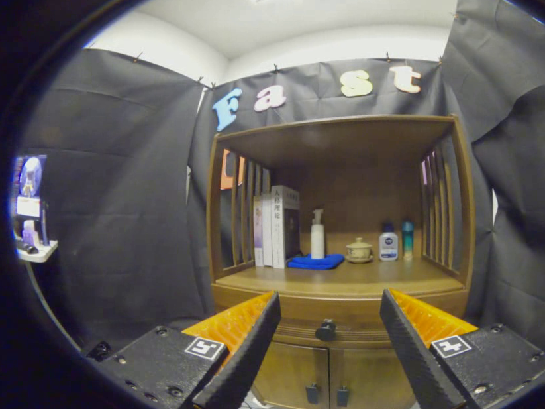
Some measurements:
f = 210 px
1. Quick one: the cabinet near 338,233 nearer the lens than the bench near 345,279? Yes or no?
no
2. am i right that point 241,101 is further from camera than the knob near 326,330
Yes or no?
yes
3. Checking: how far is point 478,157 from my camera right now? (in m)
0.615 metres
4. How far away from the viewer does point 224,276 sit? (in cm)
50.1 centimetres
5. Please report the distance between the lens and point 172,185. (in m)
1.220 metres
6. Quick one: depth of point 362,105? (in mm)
980 millimetres
